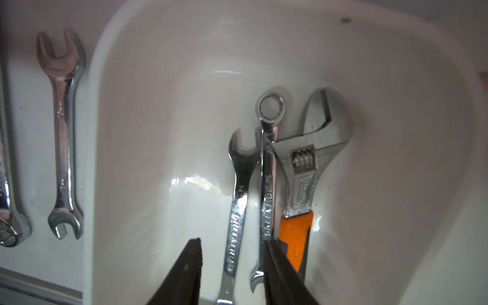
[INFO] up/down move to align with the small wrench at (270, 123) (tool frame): up: 5 cm
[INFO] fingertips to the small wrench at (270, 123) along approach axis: 7 cm
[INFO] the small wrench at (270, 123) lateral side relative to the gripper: right
